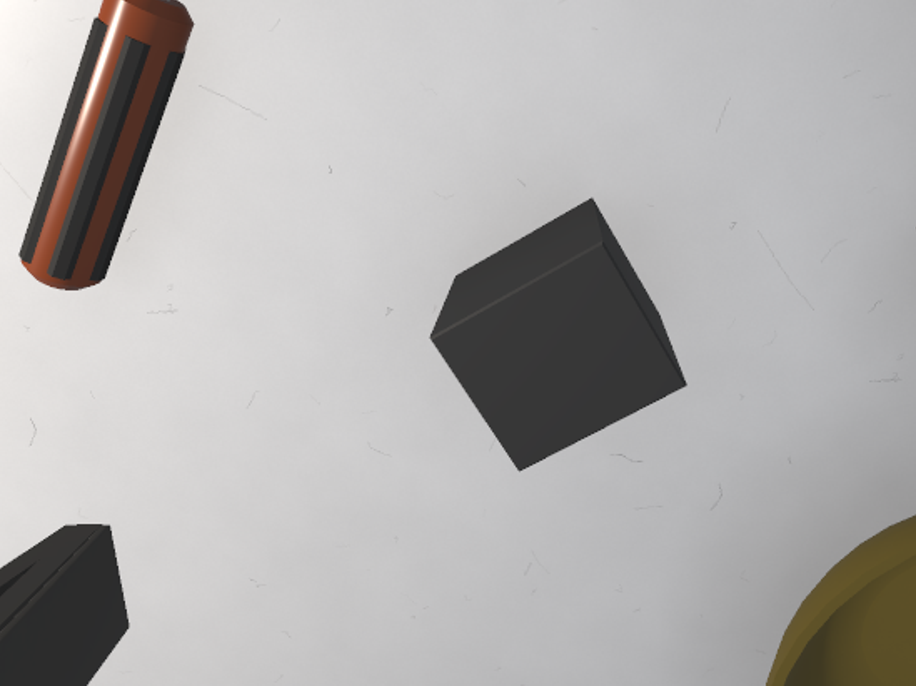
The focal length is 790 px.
**How big is the sideways gap from the hand to the bowl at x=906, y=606, and which way?
Options: left by 111 millimeters | right by 111 millimeters**
right by 111 millimeters

**What is the fingertip distance to the block at x=556, y=337?
Options: 49 millimeters | 84 millimeters**
84 millimeters

**Fingertips to the surface at x=417, y=159: how far?
Options: 70 millimeters | 140 millimeters | 34 millimeters**
140 millimeters

**Left of the end effector or right of it, where's the screwdriver?
Options: right | left**
left

**Can you tell me the distance from the gripper's fingers to the surface at x=326, y=317?
Options: 298 millimeters | 37 millimeters | 148 millimeters | 74 millimeters**
148 millimeters

**What vertical offset, in the gripper frame, lies between the screwdriver and the gripper's approach axis?
Options: up by 44 millimeters | down by 44 millimeters**
up by 44 millimeters

**how far in front of the tool tip is the screwdriver, along the approach
Options: 287 millimeters | 180 millimeters | 458 millimeters | 113 millimeters**
113 millimeters

**How far does the TCP still need to travel forward to reach the level of the bowl?
Options: 79 millimeters | 129 millimeters | 49 millimeters**
129 millimeters

